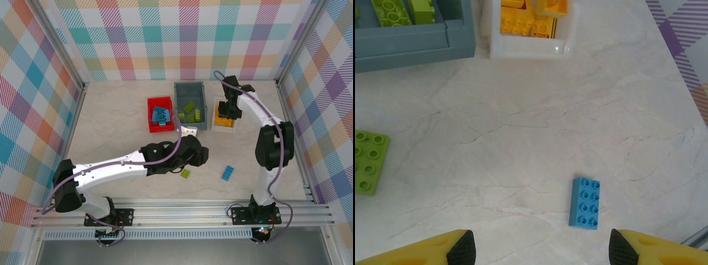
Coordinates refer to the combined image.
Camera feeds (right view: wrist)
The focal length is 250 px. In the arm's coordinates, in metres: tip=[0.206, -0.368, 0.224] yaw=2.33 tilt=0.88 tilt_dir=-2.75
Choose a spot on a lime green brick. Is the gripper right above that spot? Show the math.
Lime green brick: at (363, 161)
Going straight down, the gripper lands at: (467, 241)
Error right in the picture ≈ -0.110 m
Error up in the picture ≈ 0.077 m
Picture right, in the arm's axes = (cos(yaw), sin(yaw)) = (cos(2.33), sin(2.33)) = (-0.688, 0.725)
Picture up, in the arm's axes = (-sin(yaw), cos(yaw)) = (-0.725, -0.688)
Move = error right · picture right + error up · picture up = -0.110 · (-0.688, 0.725) + 0.077 · (-0.725, -0.688) = (0.020, -0.133) m
New position = tip + move = (0.206, -0.368) + (0.020, -0.133) = (0.226, -0.501) m
Length of the move = √(0.020² + (-0.133)²) = 0.134 m
Lined up (within 0.02 m)? 0.134 ≥ 0.02, so no
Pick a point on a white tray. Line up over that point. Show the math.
White tray: at (532, 49)
Going straight down, the gripper lands at: (467, 241)
Error right in the picture ≈ 0.056 m
Error up in the picture ≈ 0.243 m
Picture right, in the arm's axes = (cos(yaw), sin(yaw)) = (cos(2.33), sin(2.33)) = (-0.688, 0.725)
Picture up, in the arm's axes = (-sin(yaw), cos(yaw)) = (-0.725, -0.688)
Move = error right · picture right + error up · picture up = 0.056 · (-0.688, 0.725) + 0.243 · (-0.725, -0.688) = (-0.215, -0.127) m
New position = tip + move = (0.206, -0.368) + (-0.215, -0.127) = (-0.009, -0.495) m
Length of the move = √((-0.215)² + (-0.127)²) = 0.250 m
Lined up already (within 0.02 m)? 0.250 ≥ 0.02, so no
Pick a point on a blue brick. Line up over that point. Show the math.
Blue brick: at (585, 202)
Going straight down, the gripper lands at: (467, 241)
Error right in the picture ≈ 0.140 m
Error up in the picture ≈ 0.047 m
Picture right, in the arm's axes = (cos(yaw), sin(yaw)) = (cos(2.33), sin(2.33)) = (-0.688, 0.725)
Picture up, in the arm's axes = (-sin(yaw), cos(yaw)) = (-0.725, -0.688)
Move = error right · picture right + error up · picture up = 0.140 · (-0.688, 0.725) + 0.047 · (-0.725, -0.688) = (-0.130, 0.069) m
New position = tip + move = (0.206, -0.368) + (-0.130, 0.069) = (0.076, -0.299) m
Length of the move = √((-0.130)² + 0.069²) = 0.147 m
Lined up already (within 0.02 m)? 0.147 ≥ 0.02, so no
